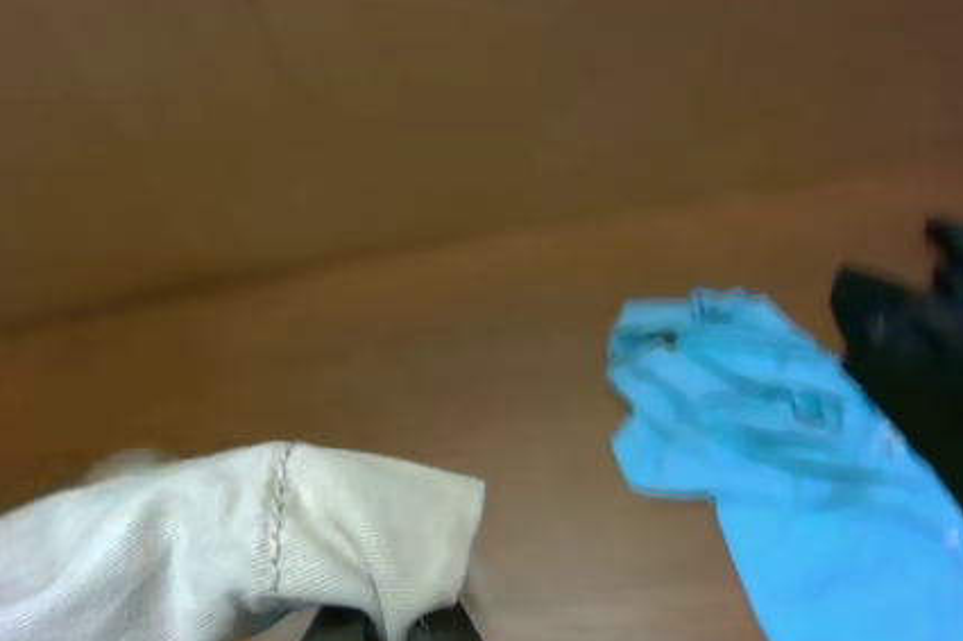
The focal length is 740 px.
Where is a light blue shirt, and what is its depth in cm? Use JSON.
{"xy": [755, 431], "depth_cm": 54.5}
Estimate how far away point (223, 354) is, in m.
0.743
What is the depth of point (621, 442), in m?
0.585
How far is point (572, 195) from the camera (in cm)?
70.5
